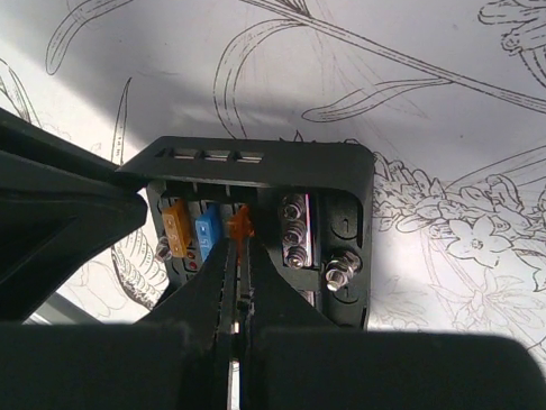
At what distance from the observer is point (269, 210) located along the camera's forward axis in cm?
14.4

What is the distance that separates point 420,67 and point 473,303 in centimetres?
9.3

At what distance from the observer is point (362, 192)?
13.1 centimetres

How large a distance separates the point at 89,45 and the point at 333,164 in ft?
0.341

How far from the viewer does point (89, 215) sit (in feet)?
0.447

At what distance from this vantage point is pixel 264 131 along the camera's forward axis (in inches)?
6.30

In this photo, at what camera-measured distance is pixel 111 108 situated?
0.175 meters

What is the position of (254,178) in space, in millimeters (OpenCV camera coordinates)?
(-6, -8, 135)

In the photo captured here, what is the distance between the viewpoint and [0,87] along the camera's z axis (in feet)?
0.613

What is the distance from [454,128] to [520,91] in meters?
0.020

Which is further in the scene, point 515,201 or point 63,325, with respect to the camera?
point 515,201

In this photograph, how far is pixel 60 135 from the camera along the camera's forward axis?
191 millimetres

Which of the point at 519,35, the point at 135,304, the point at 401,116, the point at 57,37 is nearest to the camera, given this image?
the point at 519,35

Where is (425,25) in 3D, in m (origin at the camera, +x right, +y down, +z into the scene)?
(0.043, -0.051, 0.127)

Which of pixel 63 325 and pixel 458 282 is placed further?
pixel 458 282

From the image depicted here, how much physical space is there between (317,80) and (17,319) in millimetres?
120

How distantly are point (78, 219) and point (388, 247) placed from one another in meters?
0.111

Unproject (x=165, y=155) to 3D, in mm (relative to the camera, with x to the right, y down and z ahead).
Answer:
(-38, -18, 154)

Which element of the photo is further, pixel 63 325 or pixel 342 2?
pixel 342 2

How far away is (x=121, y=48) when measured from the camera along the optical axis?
0.159 m

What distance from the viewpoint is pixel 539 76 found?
12.6 centimetres

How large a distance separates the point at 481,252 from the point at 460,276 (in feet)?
0.044

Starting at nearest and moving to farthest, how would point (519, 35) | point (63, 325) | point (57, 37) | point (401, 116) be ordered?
point (63, 325)
point (519, 35)
point (401, 116)
point (57, 37)
